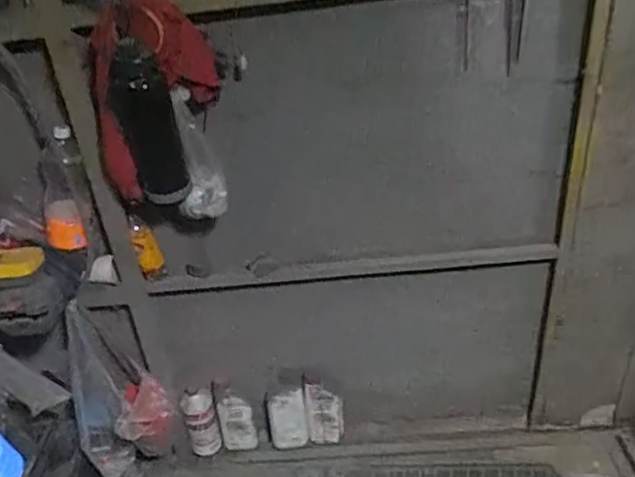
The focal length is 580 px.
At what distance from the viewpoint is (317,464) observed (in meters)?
1.49

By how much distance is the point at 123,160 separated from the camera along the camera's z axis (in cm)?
104.8

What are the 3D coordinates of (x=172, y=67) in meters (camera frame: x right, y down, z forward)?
(-0.256, -0.302, 1.016)

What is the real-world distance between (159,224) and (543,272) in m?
0.85

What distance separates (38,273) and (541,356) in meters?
1.18

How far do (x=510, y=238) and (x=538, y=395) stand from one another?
484 mm

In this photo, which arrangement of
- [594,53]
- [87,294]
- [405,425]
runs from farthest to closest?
1. [405,425]
2. [87,294]
3. [594,53]

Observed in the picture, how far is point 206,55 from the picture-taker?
39.36 inches

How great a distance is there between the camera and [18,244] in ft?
3.81

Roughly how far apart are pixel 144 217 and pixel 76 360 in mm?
357

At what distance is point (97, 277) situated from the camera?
1.22 meters

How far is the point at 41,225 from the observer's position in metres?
1.14

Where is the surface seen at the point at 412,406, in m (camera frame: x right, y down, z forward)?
(0.243, 0.430, 1.507)

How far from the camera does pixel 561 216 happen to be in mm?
1235

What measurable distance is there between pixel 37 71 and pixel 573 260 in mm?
1161

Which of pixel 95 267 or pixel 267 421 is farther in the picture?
pixel 267 421

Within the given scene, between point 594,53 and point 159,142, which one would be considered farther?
point 594,53

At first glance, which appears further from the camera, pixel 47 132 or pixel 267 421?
pixel 267 421

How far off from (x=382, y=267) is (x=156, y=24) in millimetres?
682

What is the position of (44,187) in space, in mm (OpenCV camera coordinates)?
(-537, -100, 1114)

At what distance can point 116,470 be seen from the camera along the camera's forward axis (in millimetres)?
1271

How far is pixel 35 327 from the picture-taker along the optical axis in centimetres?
105.3

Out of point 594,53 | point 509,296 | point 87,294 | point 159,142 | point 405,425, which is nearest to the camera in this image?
point 159,142
